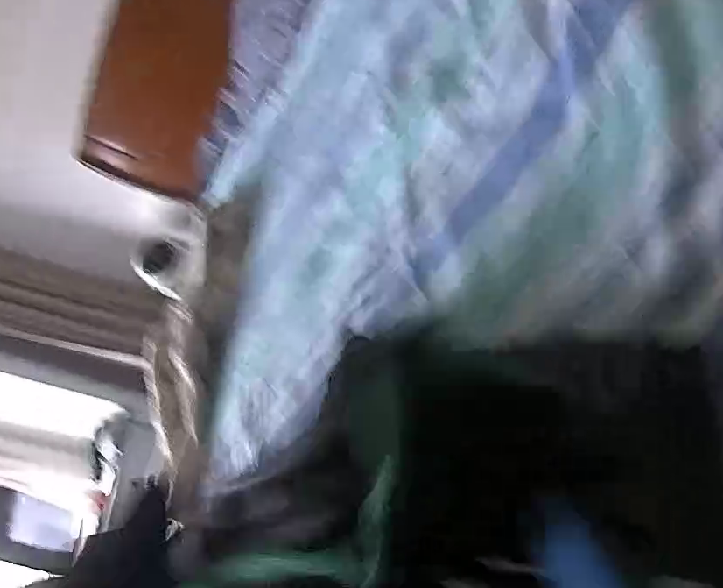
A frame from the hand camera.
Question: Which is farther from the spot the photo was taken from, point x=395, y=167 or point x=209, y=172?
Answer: point x=209, y=172

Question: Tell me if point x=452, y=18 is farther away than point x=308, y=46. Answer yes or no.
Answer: no

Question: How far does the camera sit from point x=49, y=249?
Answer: 230 centimetres

